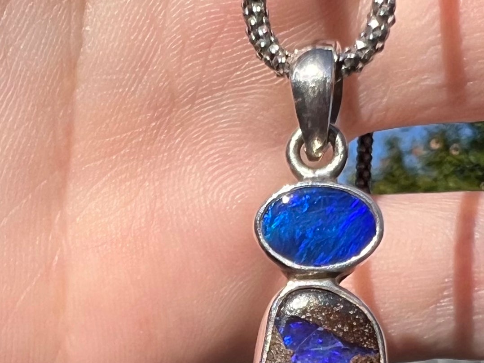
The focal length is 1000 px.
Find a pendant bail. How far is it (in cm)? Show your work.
Location: (316, 95)
Edge pixels: (313, 161), (317, 45)
Apparent size = sqrt((317 - 313)^2 + (161 - 45)^2) = 116 px
Physical size: about 1.2 cm
Distance from the camera = focal length * physical size / apparent size = 1000 * 1.2 / 116 = 10.3 cm
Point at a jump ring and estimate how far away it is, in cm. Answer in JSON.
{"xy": [319, 170], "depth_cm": 10.0}
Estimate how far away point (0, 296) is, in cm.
10.6
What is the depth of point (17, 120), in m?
0.105
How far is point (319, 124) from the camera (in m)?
0.099
